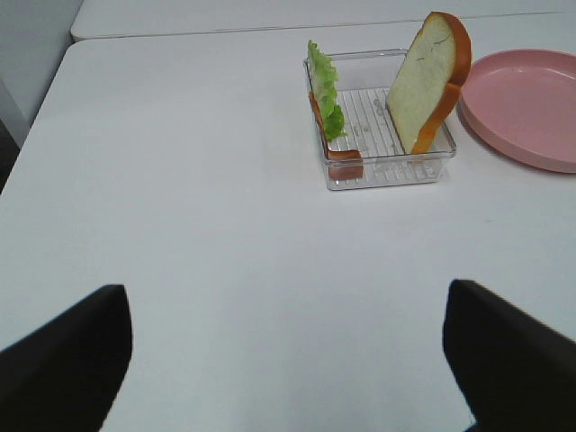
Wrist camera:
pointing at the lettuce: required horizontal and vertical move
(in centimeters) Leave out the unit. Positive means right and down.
4.8, -1.4
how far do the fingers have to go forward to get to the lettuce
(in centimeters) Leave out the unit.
38.4
